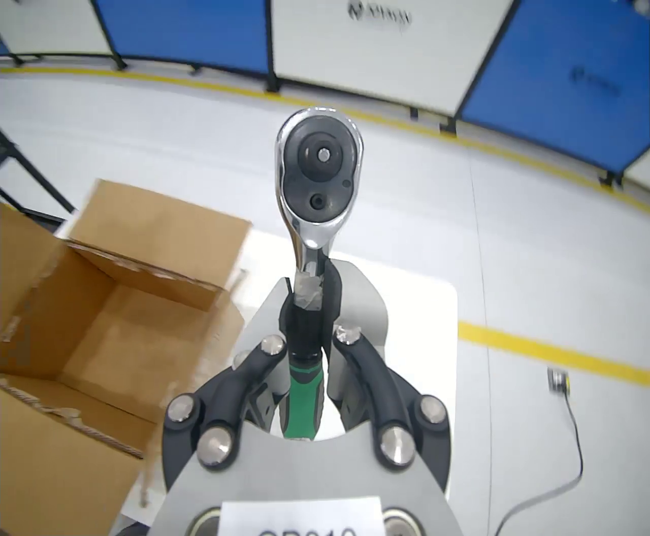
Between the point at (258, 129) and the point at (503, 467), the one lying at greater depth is the point at (258, 129).
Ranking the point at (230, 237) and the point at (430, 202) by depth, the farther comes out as the point at (430, 202).
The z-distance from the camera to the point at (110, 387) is 1.4 ft.
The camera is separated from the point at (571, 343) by 4.1 ft.
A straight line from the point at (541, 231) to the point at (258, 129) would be 6.9 ft long.
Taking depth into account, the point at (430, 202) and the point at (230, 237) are 5.0 ft apart.
